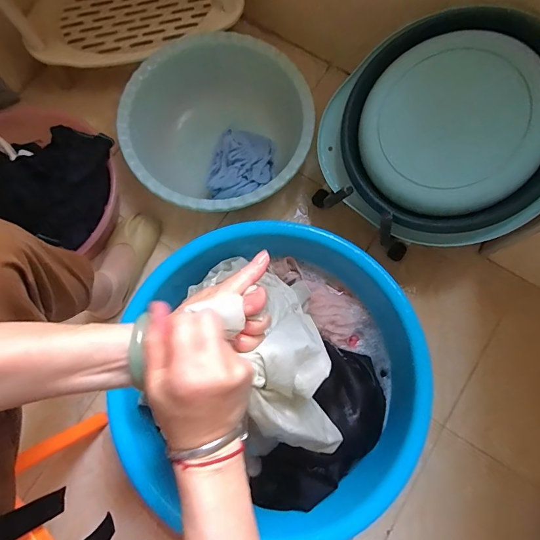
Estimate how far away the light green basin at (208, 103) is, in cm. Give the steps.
Edge pixels: (116, 121), (315, 121)
Actual size: about 41.8 cm
Size in the image = 315 - 116 = 199 px
Focal length: about 370 px
Depth = focal length * actual size / size in the image = 370 * 41.8 / 199 = 77.7 cm
